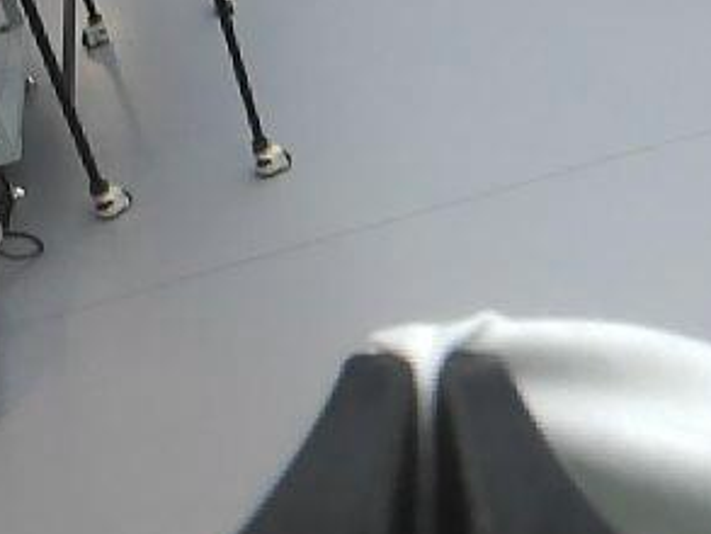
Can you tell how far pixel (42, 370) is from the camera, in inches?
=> approx. 89.3in
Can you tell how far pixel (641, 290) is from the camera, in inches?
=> approx. 81.8in
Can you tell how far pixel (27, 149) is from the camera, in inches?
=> approx. 118.0in
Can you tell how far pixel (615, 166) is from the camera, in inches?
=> approx. 94.5in
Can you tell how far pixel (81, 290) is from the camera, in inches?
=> approx. 96.6in
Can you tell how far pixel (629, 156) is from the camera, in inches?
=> approx. 95.1in
